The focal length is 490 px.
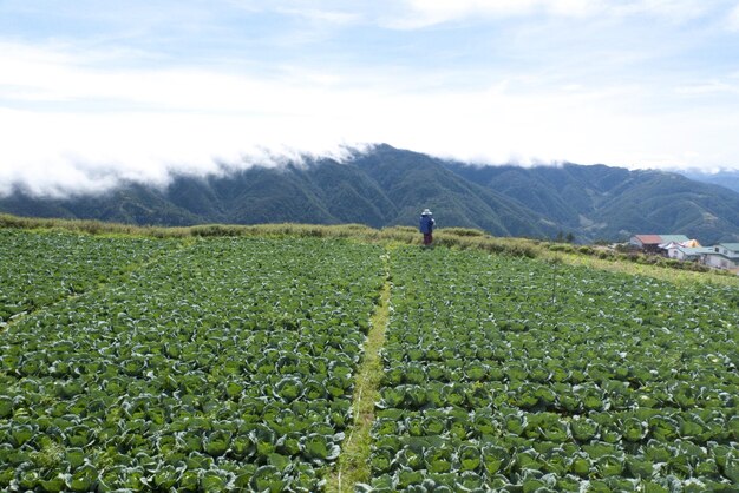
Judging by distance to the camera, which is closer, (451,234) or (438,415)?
(438,415)

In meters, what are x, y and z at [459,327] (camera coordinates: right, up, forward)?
(2.39, -2.14, 12.84)

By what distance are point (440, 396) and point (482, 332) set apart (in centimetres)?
398

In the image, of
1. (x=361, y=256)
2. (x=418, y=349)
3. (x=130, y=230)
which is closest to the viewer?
(x=418, y=349)

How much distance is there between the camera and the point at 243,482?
21.9ft

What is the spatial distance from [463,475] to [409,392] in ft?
8.41

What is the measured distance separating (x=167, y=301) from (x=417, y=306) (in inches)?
307

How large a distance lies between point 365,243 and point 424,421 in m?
22.2

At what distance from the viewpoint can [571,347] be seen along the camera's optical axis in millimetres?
11828

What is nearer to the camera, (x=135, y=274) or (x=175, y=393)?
(x=175, y=393)

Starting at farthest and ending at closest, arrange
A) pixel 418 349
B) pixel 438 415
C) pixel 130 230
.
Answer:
pixel 130 230
pixel 418 349
pixel 438 415

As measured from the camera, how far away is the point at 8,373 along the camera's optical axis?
10.0 metres

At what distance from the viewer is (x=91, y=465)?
22.1 feet

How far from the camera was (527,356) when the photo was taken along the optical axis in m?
11.2

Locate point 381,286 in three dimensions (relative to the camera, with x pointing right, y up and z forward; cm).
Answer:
(47, -151, 1856)

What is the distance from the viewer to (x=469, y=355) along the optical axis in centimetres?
1121

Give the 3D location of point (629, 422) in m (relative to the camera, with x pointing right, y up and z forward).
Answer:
(4.32, -2.93, 8.07)

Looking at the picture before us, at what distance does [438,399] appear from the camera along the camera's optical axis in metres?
9.02

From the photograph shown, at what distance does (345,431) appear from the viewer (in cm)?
846

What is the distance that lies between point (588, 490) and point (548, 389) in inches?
113

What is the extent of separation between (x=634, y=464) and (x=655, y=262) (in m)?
26.4

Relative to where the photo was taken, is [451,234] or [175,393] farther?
[451,234]

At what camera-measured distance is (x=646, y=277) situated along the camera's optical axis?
21484mm
